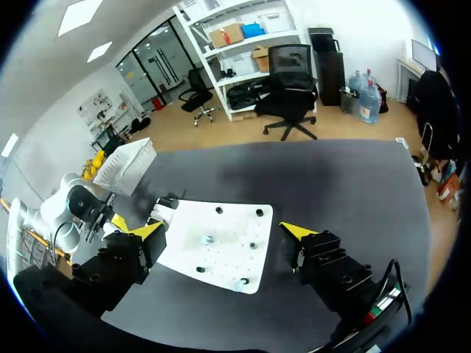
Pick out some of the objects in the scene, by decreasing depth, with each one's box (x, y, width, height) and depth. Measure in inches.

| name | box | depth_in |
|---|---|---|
| black office chair | [103, 125, 23, 32] | 91.6 |
| black office chair | [179, 69, 43, 59] | 82.1 |
| cardboard box | [232, 111, 26, 10] | 77.4 |
| white metal shelf | [217, 72, 52, 15] | 61.1 |
| white plastic basket | [228, 52, 29, 24] | 55.4 |
| black office chair | [255, 44, 63, 97] | 49.7 |
| cardboard box | [252, 45, 17, 28] | 47.9 |
| white plastic basket | [93, 138, 64, 58] | 25.5 |
| white pegboard | [157, 200, 116, 94] | 9.8 |

